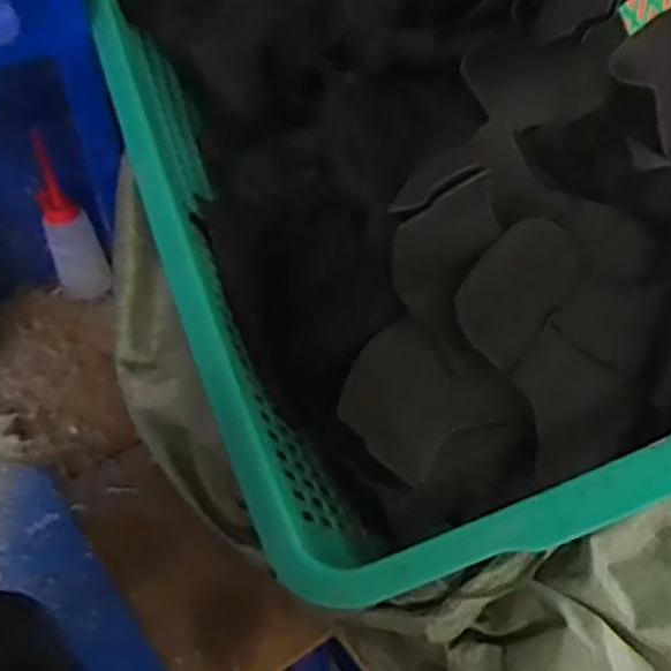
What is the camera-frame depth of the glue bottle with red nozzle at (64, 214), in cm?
77.2
